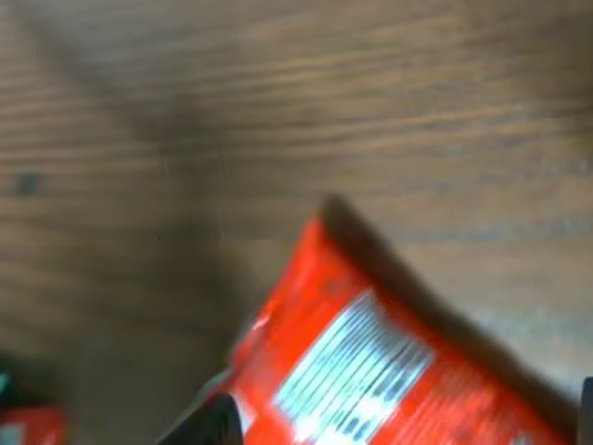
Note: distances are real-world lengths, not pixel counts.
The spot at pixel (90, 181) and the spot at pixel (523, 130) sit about 18.1 centimetres from each other.
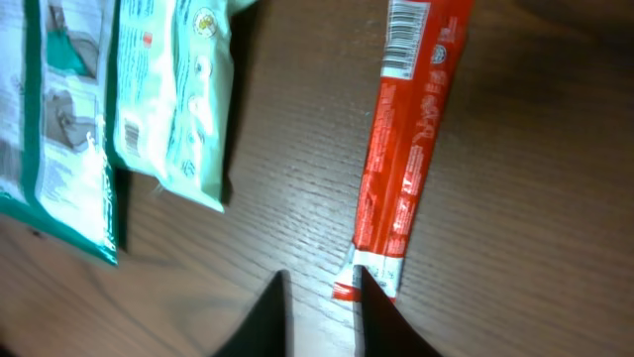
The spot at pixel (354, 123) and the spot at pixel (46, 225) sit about 24.4 centimetres from each other.
